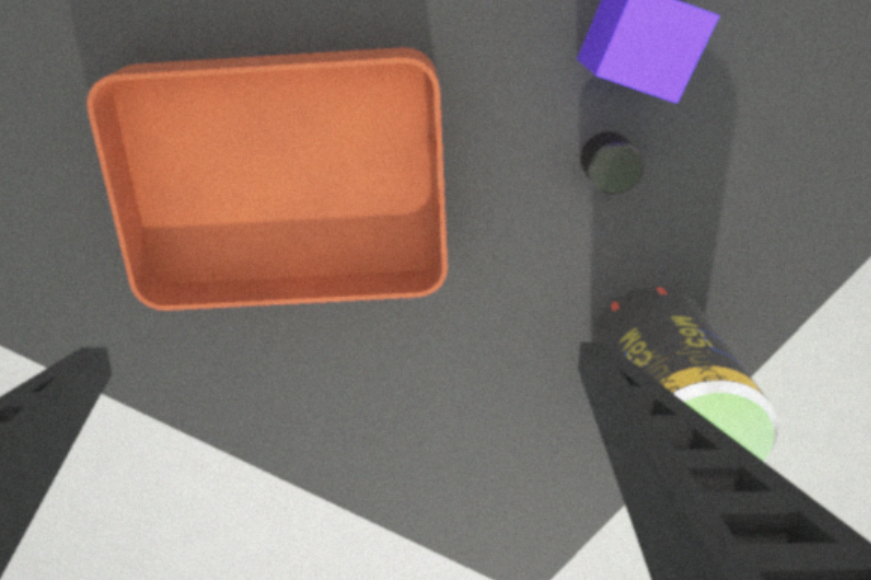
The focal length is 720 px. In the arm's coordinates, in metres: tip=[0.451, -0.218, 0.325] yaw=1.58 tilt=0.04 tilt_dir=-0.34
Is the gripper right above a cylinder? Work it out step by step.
Cylinder: at (611, 163)
Going straight down, the gripper lands at: (389, 58)
Gap right in the picture ≈ 0.124 m
Gap up in the picture ≈ -0.055 m
Picture right, in the arm's axes = (cos(yaw), sin(yaw)) = (cos(1.58), sin(1.58)) = (-0.009, 1.000)
Picture up, in the arm's axes = (-sin(yaw), cos(yaw)) = (-1.000, -0.009)
Move = gap right × picture right + gap up × picture up = 0.124 × (-0.009, 1.000) + (-0.055) × (-1.000, -0.009) = (0.054, 0.124) m
New position = tip + move = (0.451, -0.218) + (0.054, 0.124) = (0.505, -0.094) m
Length of the move = √(0.054² + 0.124²) = 0.135 m
Lined up (within 0.02 m)? 0.135 ≥ 0.02, so no
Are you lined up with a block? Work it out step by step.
Block: at (645, 39)
Going straight down, the gripper lands at: (389, 58)
Gap right in the picture ≈ 0.129 m
Gap up in the picture ≈ 0.016 m
Picture right, in the arm's axes = (cos(yaw), sin(yaw)) = (cos(1.58), sin(1.58)) = (-0.009, 1.000)
Picture up, in the arm's axes = (-sin(yaw), cos(yaw)) = (-1.000, -0.009)
Move = gap right × picture right + gap up × picture up = 0.129 × (-0.009, 1.000) + 0.016 × (-1.000, -0.009) = (-0.017, 0.129) m
New position = tip + move = (0.451, -0.218) + (-0.017, 0.129) = (0.434, -0.089) m
Length of the move = √((-0.017)² + 0.129²) = 0.130 m
Lined up (within 0.02 m)? 0.130 ≥ 0.02, so no
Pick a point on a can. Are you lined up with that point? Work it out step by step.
Can: at (690, 362)
Going straight down, the gripper lands at: (389, 58)
Gap right in the picture ≈ 0.161 m
Gap up in the picture ≈ -0.146 m
Picture right, in the arm's axes = (cos(yaw), sin(yaw)) = (cos(1.58), sin(1.58)) = (-0.009, 1.000)
Picture up, in the arm's axes = (-sin(yaw), cos(yaw)) = (-1.000, -0.009)
Move = gap right × picture right + gap up × picture up = 0.161 × (-0.009, 1.000) + (-0.146) × (-1.000, -0.009) = (0.145, 0.162) m
New position = tip + move = (0.451, -0.218) + (0.145, 0.162) = (0.596, -0.056) m
Length of the move = √(0.145² + 0.162²) = 0.217 m
Lined up (within 0.02 m)? 0.217 ≥ 0.02, so no
